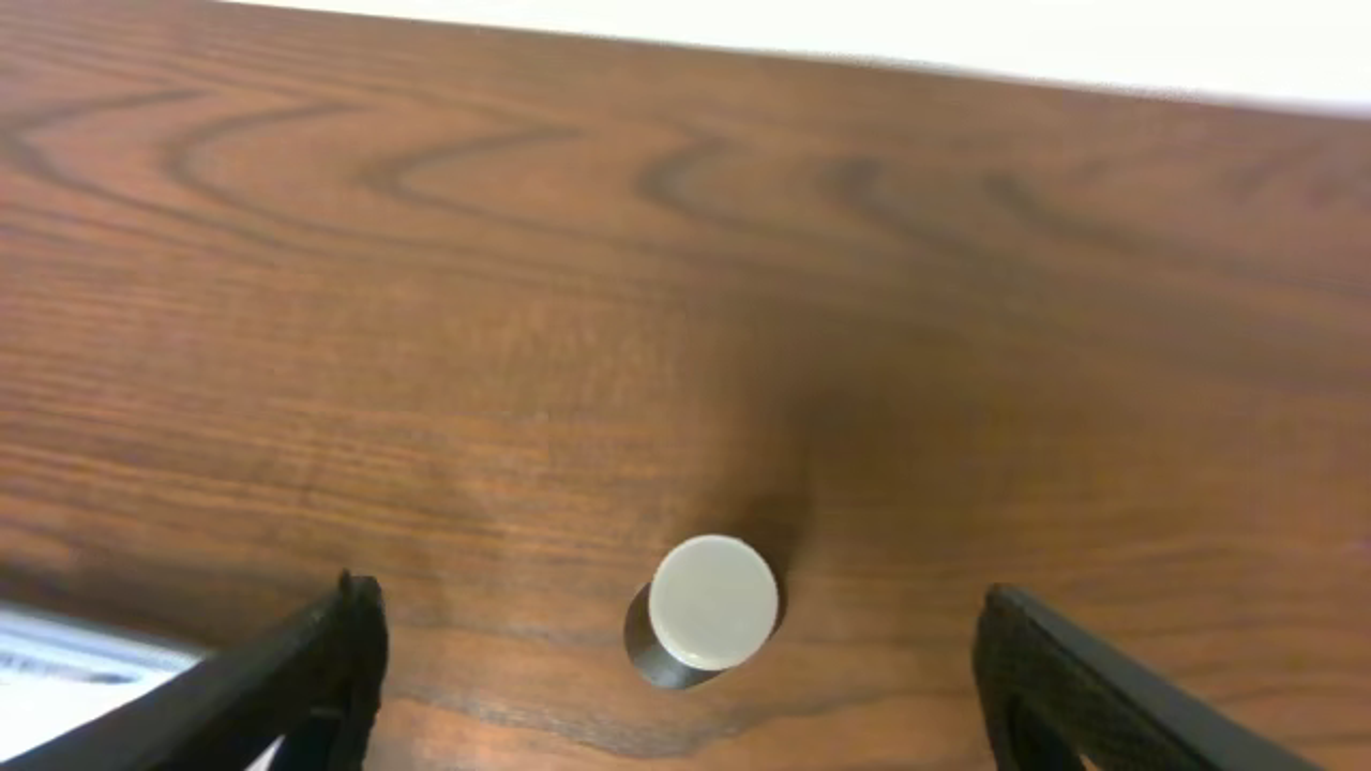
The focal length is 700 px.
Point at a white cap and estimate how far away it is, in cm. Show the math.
Pixel: (712, 596)
Edge pixels: (714, 536), (714, 669)
Size in the image = 669 − 536 = 133 px
Real size ≈ 2.9 cm
Distance from the camera = focal length × real size ÷ size in the image = 700 × 2.9 ÷ 133 = 15.3 cm
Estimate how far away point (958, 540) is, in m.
0.272
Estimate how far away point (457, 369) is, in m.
0.301
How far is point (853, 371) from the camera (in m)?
0.299
